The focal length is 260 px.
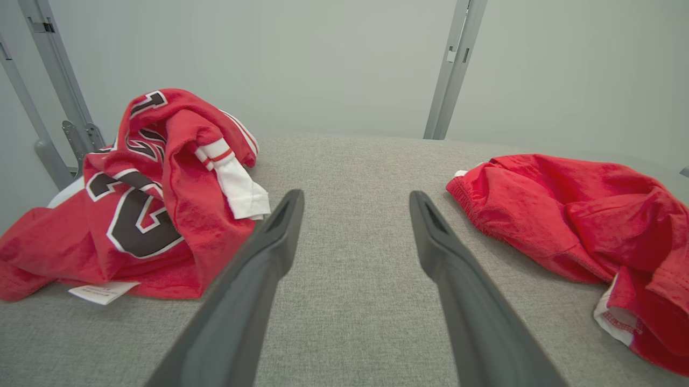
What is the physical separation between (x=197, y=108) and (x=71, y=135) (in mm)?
849

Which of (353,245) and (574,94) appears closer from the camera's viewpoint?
(353,245)

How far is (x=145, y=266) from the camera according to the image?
0.188 meters

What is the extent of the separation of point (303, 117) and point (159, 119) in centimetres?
56.9

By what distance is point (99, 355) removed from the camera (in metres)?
0.157

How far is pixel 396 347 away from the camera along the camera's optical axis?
6.96 inches

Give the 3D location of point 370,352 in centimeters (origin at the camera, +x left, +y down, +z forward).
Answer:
(-1.8, 11.2, 17.4)

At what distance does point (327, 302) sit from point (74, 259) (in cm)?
17.2

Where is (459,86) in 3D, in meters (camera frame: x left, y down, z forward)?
(-0.322, -0.276, 0.725)

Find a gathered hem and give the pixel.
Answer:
[463, 188]

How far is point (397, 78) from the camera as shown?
70.0cm

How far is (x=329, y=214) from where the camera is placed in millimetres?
272

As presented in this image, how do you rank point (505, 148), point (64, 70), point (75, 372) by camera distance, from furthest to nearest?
point (64, 70)
point (505, 148)
point (75, 372)

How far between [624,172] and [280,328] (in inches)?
12.84

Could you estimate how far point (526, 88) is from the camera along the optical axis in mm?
732

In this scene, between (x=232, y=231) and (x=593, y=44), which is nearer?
(x=232, y=231)

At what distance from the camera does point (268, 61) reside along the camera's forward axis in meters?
0.663

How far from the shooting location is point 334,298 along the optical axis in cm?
20.0
